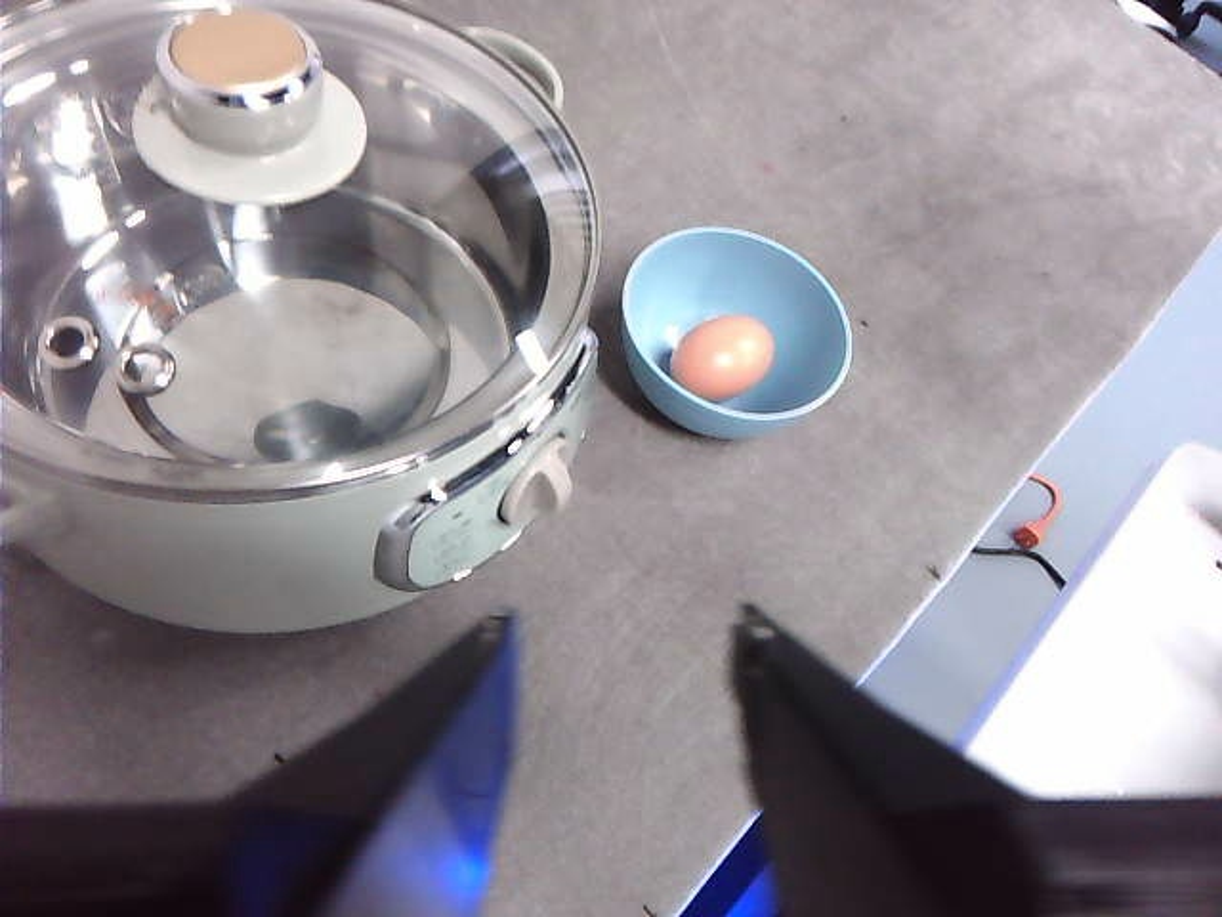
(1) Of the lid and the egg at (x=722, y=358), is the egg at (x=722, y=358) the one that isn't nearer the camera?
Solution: yes
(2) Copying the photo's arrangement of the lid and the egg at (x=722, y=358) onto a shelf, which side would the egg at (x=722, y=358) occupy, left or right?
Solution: right
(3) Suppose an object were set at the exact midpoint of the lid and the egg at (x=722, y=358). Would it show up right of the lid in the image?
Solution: yes
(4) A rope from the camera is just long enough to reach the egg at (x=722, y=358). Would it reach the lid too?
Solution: yes
